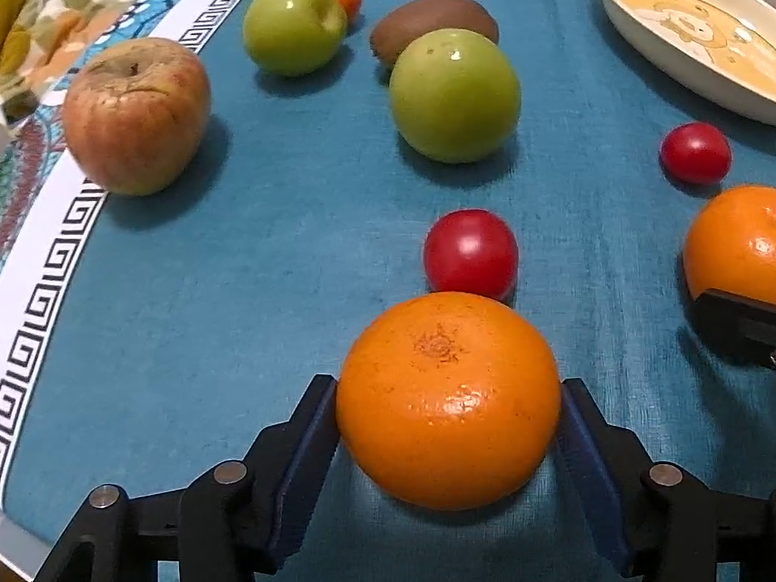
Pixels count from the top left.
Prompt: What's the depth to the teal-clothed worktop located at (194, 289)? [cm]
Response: 15.3

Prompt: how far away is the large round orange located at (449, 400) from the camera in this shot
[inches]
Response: 3.7

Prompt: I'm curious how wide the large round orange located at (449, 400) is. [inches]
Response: 2.1

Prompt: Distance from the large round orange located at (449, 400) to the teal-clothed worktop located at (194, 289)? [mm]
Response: 115

